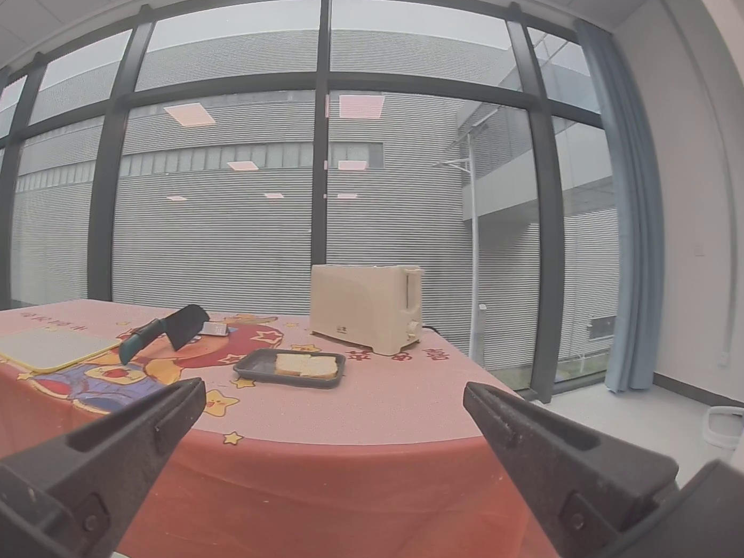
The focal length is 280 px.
Q: what is distance of the cream toaster to the camera
(Unit: inches)
A: 20.0 in
Q: What would the cream toaster measure tip to tip, in inches?
A: 9.4 in
Q: Would you mind estimating how wide the cream toaster is, in inches?
A: 6.0 in
